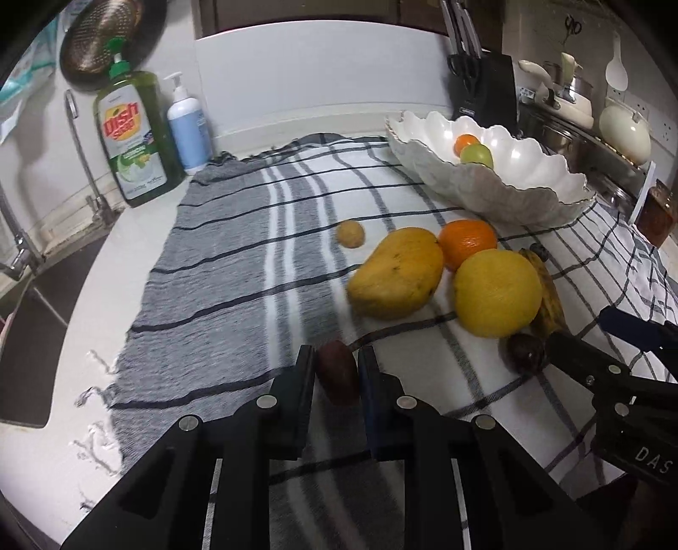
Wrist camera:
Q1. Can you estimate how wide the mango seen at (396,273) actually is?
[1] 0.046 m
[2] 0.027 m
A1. [1] 0.046 m

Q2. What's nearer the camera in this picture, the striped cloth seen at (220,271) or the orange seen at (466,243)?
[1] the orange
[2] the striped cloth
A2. [1] the orange

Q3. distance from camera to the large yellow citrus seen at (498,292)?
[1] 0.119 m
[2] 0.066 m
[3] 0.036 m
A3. [1] 0.119 m

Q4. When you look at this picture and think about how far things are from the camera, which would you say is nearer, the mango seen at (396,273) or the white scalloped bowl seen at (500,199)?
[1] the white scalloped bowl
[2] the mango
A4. [2] the mango

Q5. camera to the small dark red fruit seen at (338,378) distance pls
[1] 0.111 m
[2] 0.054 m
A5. [1] 0.111 m

